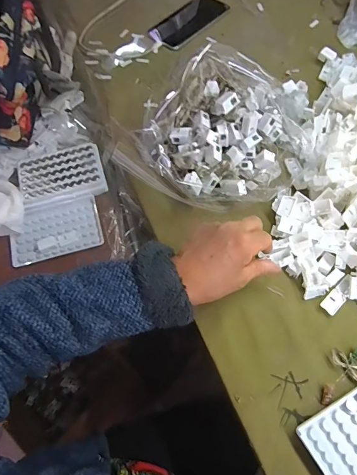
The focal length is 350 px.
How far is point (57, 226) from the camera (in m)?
0.51
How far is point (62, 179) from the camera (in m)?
0.54
